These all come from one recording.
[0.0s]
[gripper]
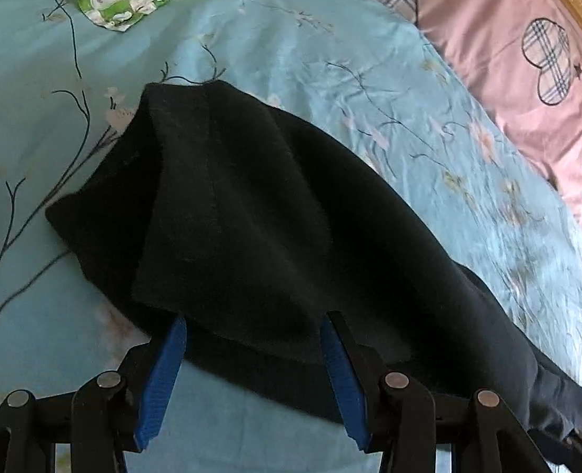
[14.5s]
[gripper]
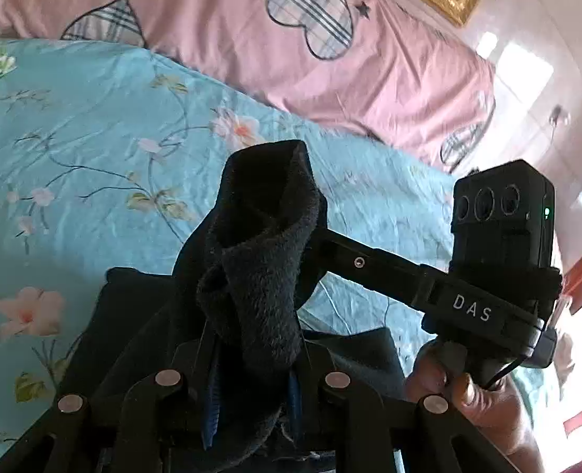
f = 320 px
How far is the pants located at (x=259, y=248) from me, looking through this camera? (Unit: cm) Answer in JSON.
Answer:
{"answer_cm": 8.5}
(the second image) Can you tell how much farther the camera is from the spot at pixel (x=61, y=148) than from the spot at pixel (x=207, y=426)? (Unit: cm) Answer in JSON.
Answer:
{"answer_cm": 25.6}
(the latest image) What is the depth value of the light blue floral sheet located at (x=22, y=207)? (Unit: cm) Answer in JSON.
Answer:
{"answer_cm": 25.3}
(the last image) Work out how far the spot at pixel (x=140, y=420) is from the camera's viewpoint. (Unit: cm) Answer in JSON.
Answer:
{"answer_cm": 5.8}
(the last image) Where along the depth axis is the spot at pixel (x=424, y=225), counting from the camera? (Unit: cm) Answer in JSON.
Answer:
{"answer_cm": 59.3}
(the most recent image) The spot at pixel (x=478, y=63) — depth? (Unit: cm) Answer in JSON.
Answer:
{"answer_cm": 74.3}
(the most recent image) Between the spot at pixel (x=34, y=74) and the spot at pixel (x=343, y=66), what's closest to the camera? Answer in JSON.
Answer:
{"answer": "spot at pixel (x=34, y=74)"}
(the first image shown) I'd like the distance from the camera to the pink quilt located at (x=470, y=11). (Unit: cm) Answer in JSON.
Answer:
{"answer_cm": 41.8}
